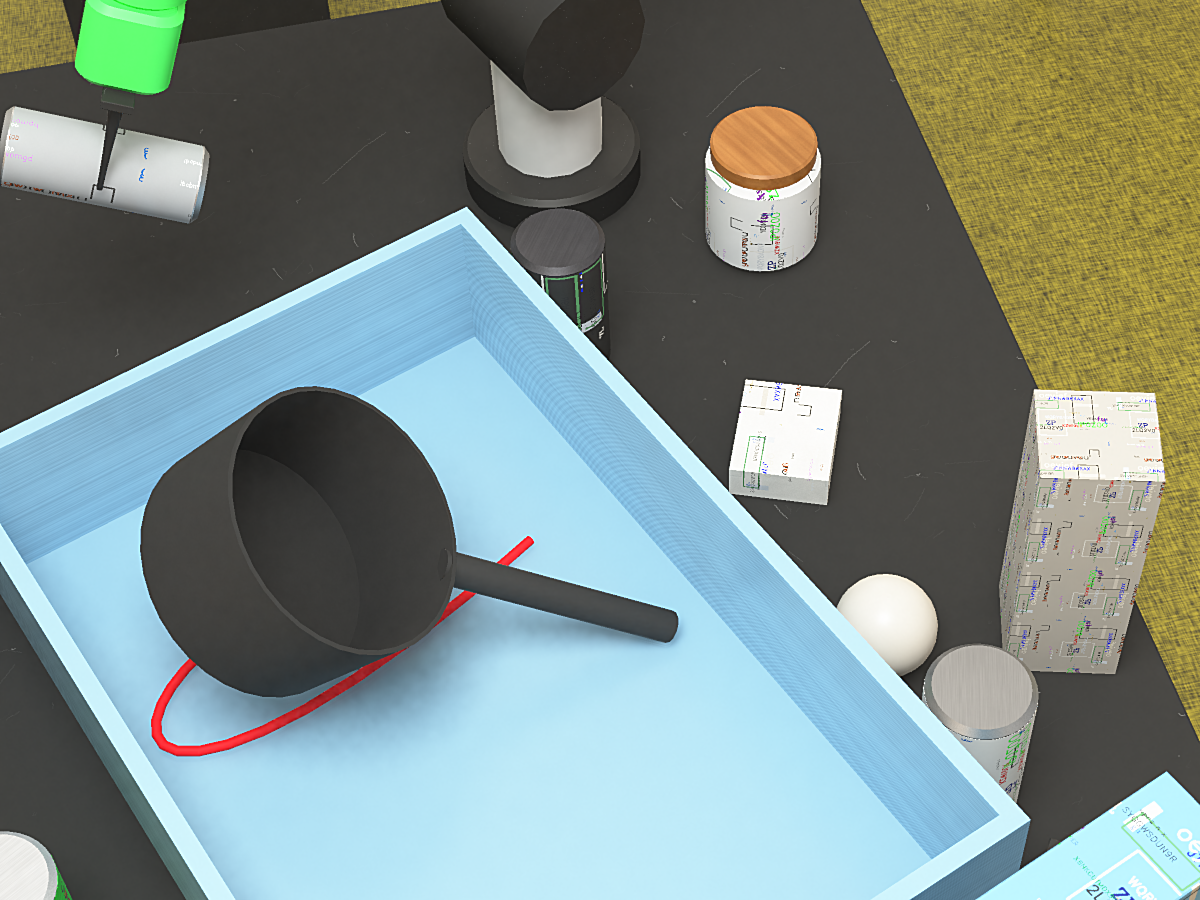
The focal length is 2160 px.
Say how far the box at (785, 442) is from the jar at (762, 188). 0.20 m
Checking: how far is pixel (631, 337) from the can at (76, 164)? 0.42 m
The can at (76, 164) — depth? 1.42 m
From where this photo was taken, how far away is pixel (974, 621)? 1.43 m
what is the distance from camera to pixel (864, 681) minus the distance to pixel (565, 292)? -0.22 m
